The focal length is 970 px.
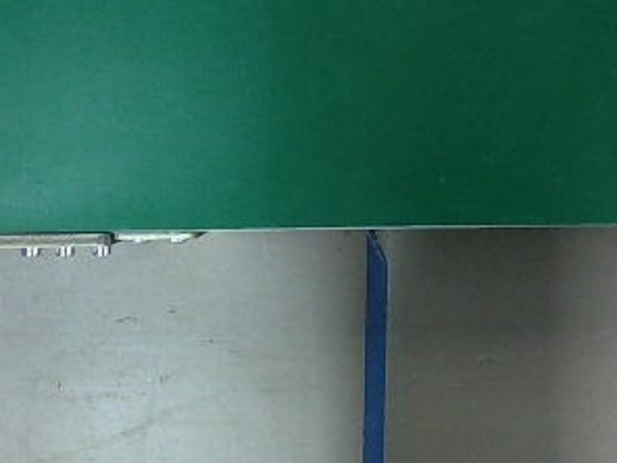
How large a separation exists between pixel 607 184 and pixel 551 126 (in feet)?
0.105

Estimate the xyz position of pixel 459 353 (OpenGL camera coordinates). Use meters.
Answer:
(0.072, -0.058, -0.457)

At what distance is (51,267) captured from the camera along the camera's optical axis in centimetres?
45.7

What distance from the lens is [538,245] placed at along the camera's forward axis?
17.80 inches

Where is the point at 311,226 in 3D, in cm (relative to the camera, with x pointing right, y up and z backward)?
(0.1, 0.2, -38.2)

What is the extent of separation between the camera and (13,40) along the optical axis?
0.380 m

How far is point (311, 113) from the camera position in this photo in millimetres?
381

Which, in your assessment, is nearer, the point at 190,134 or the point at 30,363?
the point at 190,134

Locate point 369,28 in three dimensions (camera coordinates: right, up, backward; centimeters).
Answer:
(2.4, 7.8, -37.9)

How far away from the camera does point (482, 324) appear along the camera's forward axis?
456 mm

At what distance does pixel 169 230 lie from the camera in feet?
1.255

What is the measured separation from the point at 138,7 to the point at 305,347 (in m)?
0.174

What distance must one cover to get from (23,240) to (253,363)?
12.9 cm

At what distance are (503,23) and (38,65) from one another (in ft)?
0.593

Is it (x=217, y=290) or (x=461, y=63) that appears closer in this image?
(x=461, y=63)

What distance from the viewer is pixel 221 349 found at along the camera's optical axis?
1.506 feet

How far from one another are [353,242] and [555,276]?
96 mm

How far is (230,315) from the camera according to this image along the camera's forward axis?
0.458 meters

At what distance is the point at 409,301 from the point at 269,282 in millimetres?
67

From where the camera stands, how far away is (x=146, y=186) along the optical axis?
1.254 ft
